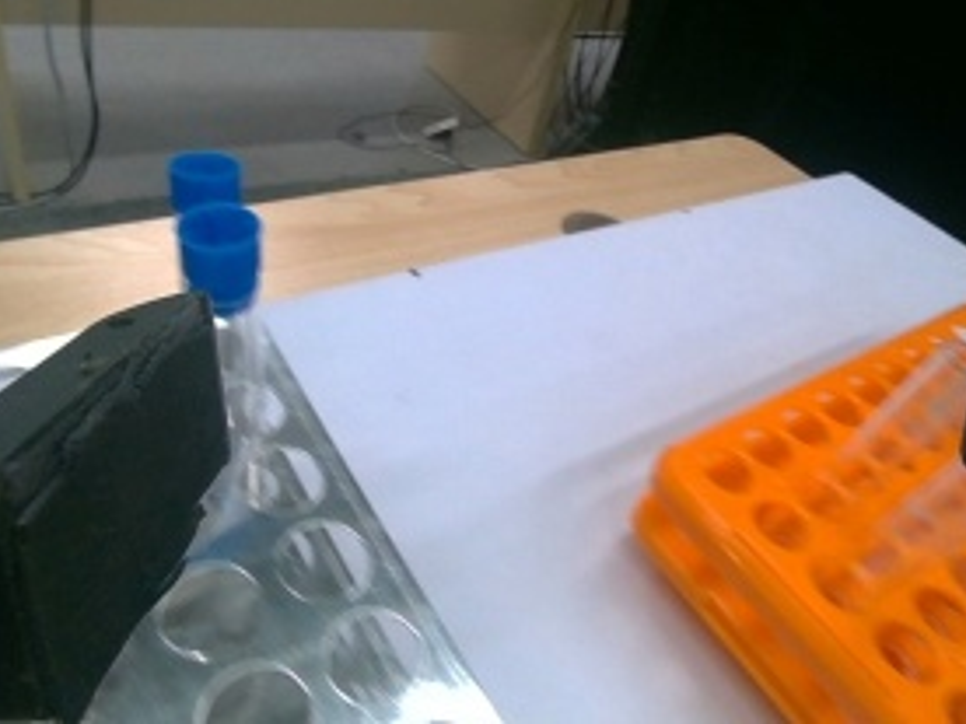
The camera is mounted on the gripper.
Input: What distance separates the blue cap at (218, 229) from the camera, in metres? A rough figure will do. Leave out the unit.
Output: 0.15
